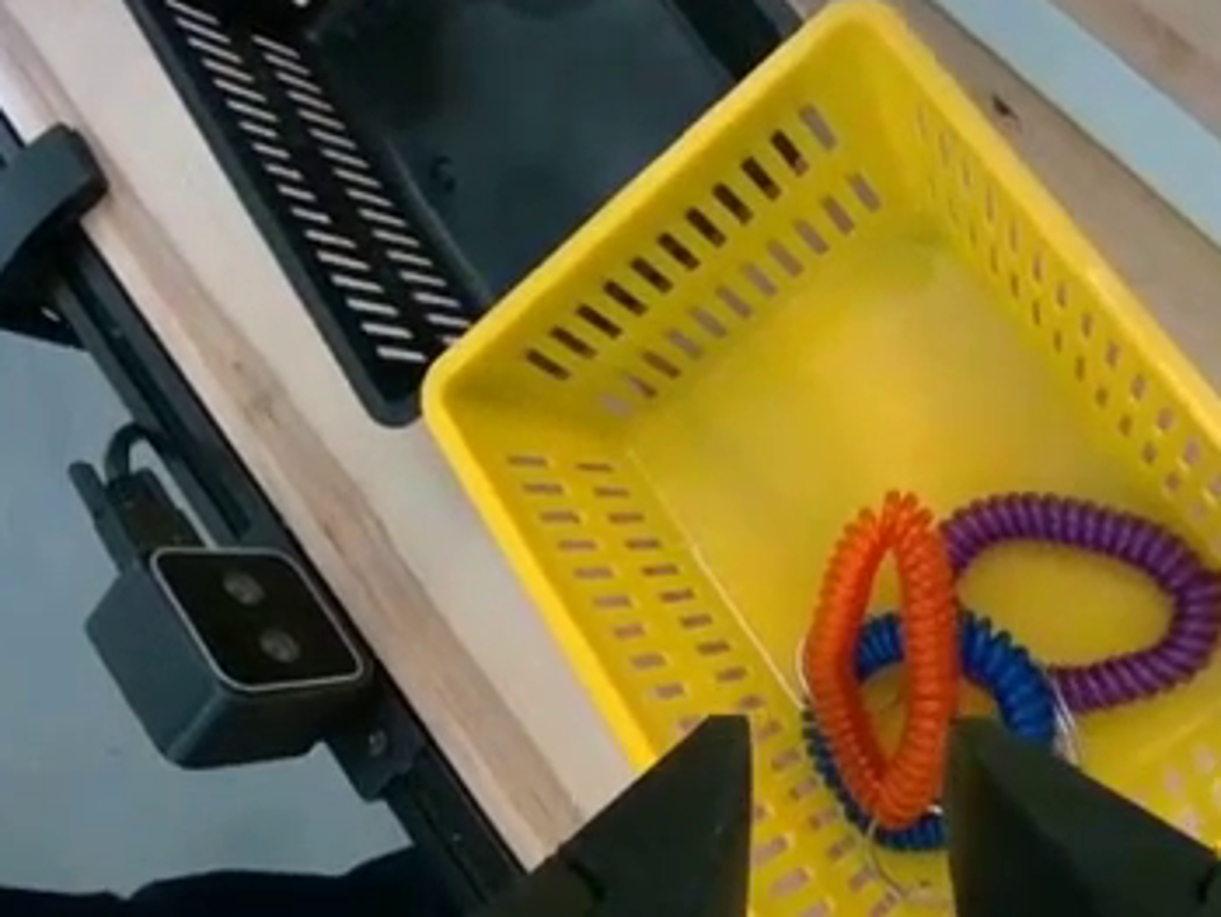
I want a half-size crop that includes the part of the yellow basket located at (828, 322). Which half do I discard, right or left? left
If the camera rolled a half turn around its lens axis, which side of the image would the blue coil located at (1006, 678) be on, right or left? left
